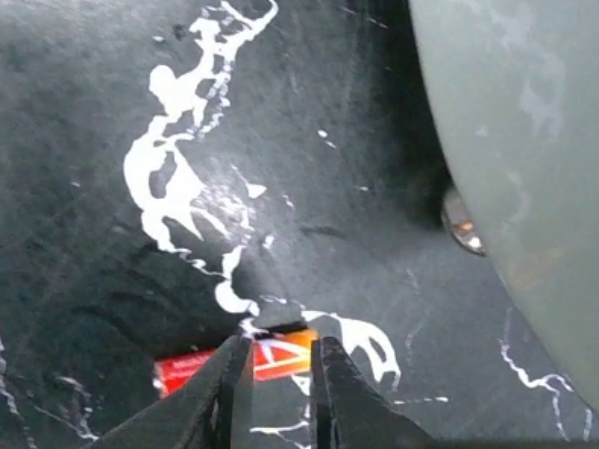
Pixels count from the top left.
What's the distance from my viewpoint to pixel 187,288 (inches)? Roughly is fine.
6
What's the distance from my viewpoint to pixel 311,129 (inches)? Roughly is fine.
7
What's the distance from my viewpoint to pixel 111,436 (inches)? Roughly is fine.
3
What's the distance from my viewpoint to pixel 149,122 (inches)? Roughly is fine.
6
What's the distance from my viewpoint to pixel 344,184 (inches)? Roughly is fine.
7
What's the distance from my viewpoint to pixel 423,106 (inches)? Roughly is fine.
7
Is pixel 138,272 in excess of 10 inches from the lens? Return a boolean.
false
